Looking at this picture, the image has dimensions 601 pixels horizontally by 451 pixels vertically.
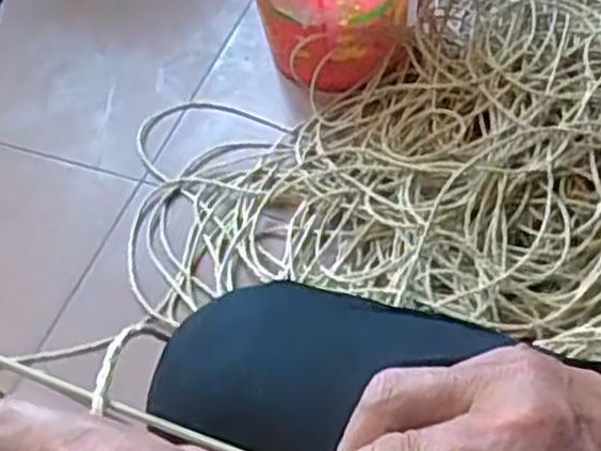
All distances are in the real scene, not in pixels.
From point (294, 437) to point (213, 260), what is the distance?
2.058ft

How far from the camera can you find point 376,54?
1038 mm

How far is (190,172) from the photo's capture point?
41.22 inches

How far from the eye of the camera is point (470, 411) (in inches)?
12.02

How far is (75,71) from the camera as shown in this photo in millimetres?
1147

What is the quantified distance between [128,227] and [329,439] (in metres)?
0.715

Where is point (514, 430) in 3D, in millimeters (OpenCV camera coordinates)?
(75, 72, 289)

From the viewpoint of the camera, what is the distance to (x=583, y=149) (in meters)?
0.889

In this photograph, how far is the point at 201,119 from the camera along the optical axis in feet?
3.572

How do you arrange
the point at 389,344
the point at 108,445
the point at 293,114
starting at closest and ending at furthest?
the point at 108,445, the point at 389,344, the point at 293,114

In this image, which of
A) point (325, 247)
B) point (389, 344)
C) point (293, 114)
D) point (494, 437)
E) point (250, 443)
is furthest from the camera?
point (293, 114)

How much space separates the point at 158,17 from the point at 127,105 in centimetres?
16.2

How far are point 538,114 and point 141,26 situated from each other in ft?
1.932

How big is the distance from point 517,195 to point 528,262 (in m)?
0.080

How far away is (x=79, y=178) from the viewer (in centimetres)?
107.6

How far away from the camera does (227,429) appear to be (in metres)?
0.351

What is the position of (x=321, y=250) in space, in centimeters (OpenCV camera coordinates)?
(2.5, 2.8, 95.0)

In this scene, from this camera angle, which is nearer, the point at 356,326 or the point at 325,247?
the point at 356,326

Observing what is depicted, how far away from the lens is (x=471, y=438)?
0.963ft

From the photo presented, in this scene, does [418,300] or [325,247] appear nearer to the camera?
[418,300]

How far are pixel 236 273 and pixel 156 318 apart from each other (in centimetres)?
10.0

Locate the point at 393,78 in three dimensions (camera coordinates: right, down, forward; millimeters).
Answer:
(118, -186, 1024)

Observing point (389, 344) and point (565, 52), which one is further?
point (565, 52)
